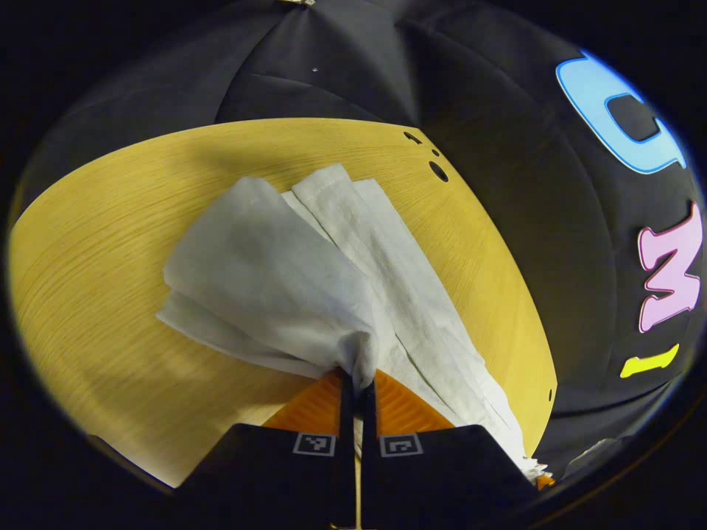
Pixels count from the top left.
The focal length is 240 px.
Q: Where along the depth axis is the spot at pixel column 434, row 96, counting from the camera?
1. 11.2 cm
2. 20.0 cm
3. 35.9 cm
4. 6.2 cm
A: 3.
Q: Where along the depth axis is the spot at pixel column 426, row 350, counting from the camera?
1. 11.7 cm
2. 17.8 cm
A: 2.
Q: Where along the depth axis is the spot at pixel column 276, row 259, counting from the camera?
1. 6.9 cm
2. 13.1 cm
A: 2.
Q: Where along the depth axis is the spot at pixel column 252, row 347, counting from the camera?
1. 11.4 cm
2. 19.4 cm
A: 1.
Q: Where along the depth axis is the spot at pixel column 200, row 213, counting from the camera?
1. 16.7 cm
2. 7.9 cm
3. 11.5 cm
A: 3.
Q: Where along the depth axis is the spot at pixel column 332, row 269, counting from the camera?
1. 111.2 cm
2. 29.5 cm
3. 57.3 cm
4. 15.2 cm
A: 4.
